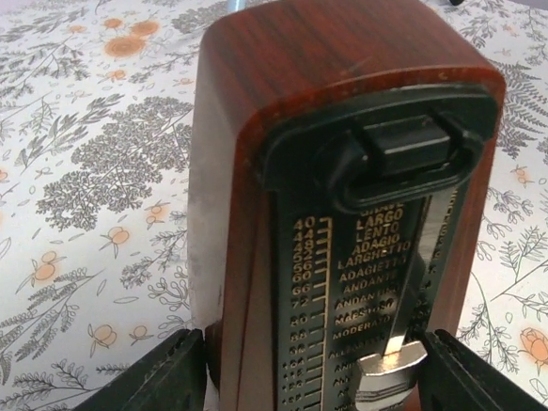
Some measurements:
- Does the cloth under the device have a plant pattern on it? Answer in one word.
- Yes
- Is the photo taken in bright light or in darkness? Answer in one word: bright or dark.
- Bright
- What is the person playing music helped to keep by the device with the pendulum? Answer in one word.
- Tempo
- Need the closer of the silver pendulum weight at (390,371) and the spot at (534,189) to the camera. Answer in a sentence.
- Of the two, the silver pendulum weight at (390,371) and the spot at (534,189), the one nearest the camera is the silver pendulum weight at (390,371).
